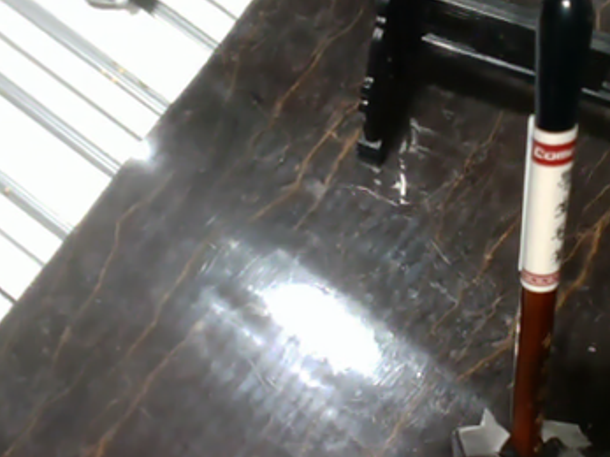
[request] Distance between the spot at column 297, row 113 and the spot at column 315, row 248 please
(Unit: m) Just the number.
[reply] 0.079
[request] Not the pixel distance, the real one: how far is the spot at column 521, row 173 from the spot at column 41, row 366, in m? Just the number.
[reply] 0.288
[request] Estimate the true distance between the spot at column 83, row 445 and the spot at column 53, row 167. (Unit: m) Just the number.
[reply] 0.158
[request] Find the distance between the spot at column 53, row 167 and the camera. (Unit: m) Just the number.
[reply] 0.475
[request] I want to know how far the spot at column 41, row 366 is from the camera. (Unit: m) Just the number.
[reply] 0.455
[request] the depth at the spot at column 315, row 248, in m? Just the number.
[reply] 0.446
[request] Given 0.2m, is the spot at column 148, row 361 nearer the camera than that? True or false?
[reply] false
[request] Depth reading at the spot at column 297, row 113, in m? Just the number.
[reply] 0.460
